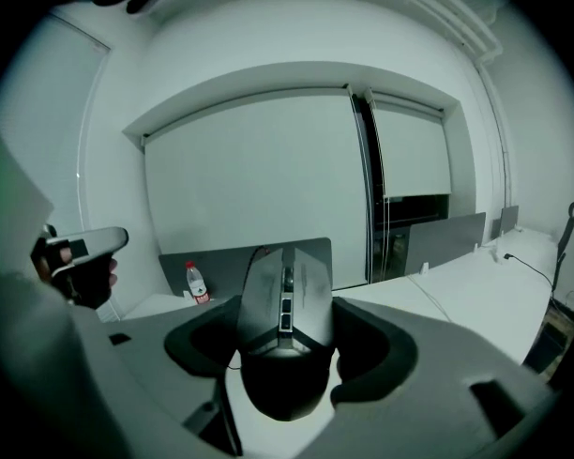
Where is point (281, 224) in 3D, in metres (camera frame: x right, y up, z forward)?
(-0.025, 0.023, 0.670)

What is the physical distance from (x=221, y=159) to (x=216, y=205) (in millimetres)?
231

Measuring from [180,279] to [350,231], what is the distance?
856 millimetres

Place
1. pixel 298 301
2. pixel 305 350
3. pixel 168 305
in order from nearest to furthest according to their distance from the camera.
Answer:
pixel 305 350, pixel 298 301, pixel 168 305

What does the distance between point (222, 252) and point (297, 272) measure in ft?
1.58

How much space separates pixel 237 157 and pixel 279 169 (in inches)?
8.47

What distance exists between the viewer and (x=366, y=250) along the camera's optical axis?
68.1 cm

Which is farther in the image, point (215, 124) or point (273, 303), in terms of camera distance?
point (215, 124)

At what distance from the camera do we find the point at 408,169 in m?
0.64

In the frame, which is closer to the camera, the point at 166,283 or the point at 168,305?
the point at 168,305

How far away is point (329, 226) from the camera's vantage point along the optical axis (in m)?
0.67

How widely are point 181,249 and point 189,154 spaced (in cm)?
53.7

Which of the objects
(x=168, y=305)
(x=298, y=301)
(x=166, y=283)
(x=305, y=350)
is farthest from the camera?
(x=166, y=283)

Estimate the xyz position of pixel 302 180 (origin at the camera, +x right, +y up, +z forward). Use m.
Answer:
(0.071, 0.225, 0.628)

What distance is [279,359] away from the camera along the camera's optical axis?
0.07 m

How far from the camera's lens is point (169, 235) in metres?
0.70

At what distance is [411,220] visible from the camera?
2.398ft

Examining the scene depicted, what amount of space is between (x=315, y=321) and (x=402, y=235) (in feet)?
3.05

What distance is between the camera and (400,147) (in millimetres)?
616

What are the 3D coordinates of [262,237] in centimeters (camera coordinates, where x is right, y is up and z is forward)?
(-12.2, -4.1, 68.5)

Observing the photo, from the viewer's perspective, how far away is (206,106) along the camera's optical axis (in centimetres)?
55.7

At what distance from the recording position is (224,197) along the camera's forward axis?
2.140ft
